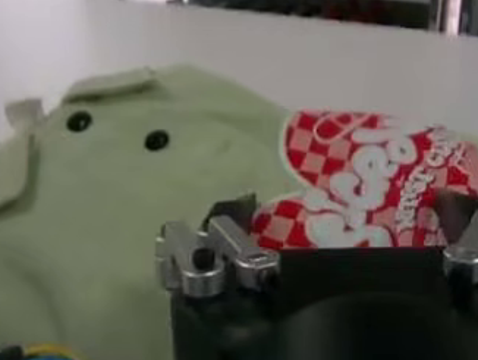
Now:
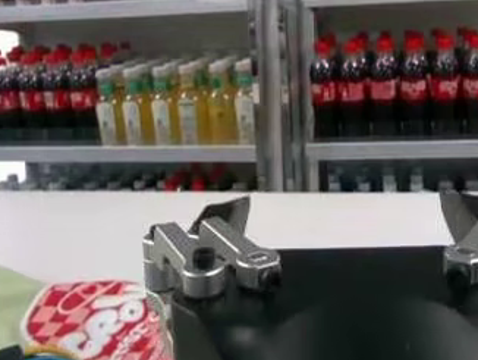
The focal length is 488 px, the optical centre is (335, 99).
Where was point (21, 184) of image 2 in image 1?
[186, 3]
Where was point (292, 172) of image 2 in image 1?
[467, 17]
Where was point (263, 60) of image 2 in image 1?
out of view
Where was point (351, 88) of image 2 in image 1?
out of view
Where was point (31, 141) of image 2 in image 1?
out of view
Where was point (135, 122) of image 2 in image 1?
out of view
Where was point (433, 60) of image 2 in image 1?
out of view
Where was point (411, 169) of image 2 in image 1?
out of view
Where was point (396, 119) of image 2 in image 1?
out of view
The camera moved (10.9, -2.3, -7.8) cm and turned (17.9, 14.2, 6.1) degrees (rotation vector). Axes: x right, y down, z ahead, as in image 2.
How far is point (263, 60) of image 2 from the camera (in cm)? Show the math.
In image 1: out of view, so can't triangulate
Depth ≈ 104.8 cm
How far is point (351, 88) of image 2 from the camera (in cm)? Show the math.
In image 1: out of view, so can't triangulate
Depth ≈ 114.8 cm
